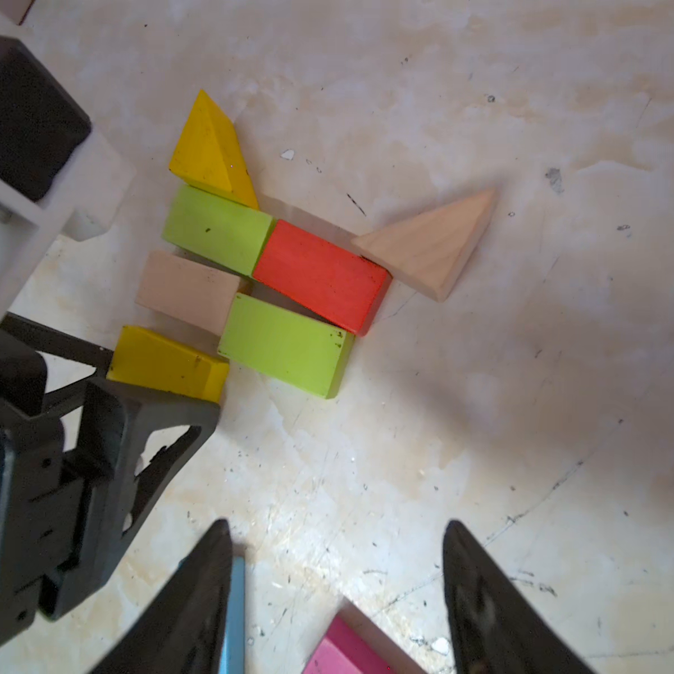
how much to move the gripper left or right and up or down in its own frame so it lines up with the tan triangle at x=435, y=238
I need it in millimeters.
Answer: right by 39, then up by 53
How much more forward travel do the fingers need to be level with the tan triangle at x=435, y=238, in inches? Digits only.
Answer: 3.2
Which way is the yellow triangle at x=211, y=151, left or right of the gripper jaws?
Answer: left
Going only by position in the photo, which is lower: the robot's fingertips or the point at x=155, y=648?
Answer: the point at x=155, y=648
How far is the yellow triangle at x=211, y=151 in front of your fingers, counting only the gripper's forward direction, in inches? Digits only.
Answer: 5.3
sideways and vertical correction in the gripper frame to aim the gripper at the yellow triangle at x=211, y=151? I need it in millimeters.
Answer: left by 58, then up by 79
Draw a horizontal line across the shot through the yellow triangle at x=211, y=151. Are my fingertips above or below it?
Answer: below
